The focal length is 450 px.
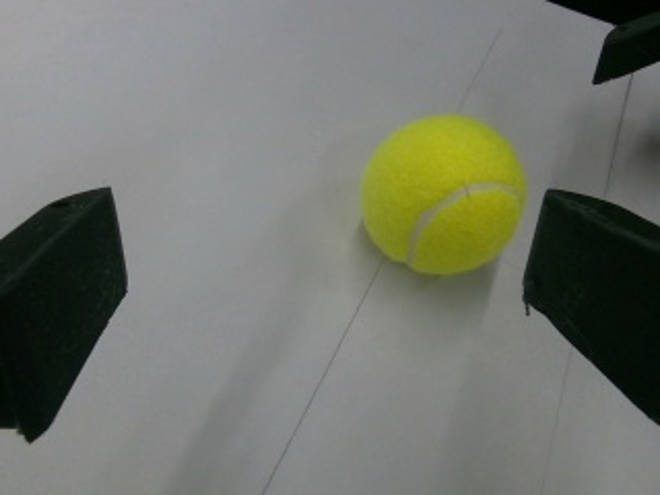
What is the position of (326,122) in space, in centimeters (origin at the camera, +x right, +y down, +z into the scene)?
(-0.2, -7.1, 25.4)

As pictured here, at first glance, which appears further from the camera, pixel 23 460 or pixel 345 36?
pixel 345 36

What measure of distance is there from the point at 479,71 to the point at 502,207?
0.566 feet

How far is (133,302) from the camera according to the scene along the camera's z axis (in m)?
0.18

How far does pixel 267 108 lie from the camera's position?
0.824 feet

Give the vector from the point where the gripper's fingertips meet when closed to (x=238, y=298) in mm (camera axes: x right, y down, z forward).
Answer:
(-36, 26, 82)

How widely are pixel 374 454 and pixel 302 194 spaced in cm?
12.2

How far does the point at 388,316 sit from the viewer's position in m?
0.20

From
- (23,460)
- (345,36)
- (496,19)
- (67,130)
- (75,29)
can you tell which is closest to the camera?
(23,460)

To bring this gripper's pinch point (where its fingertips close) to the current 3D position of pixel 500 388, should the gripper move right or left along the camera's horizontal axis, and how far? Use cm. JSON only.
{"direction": "right", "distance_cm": 7.4}

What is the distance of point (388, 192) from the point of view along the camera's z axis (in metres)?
0.17

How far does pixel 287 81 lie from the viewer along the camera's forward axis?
266 mm

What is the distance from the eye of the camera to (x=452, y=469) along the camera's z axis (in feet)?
0.56

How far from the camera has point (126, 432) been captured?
0.15m

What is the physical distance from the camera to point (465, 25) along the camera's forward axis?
1.080 ft

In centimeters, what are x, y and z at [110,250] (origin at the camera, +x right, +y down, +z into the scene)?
(-4.4, 0.1, 8.5)

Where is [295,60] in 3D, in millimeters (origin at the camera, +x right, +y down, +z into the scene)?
(-22, -116, 277)

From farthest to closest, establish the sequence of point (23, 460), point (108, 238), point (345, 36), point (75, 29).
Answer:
point (345, 36), point (75, 29), point (23, 460), point (108, 238)

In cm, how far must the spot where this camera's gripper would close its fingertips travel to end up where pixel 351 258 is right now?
10.4

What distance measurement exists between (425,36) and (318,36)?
3.01 inches

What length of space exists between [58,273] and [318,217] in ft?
0.51

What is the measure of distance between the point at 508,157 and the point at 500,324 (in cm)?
7.7

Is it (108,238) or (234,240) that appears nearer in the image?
(108,238)

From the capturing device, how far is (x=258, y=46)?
27.8cm

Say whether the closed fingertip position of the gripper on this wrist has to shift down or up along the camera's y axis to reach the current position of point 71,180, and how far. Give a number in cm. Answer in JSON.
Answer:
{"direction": "up", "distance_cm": 2.7}

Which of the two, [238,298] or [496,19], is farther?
[496,19]

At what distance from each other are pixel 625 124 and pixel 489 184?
0.639ft
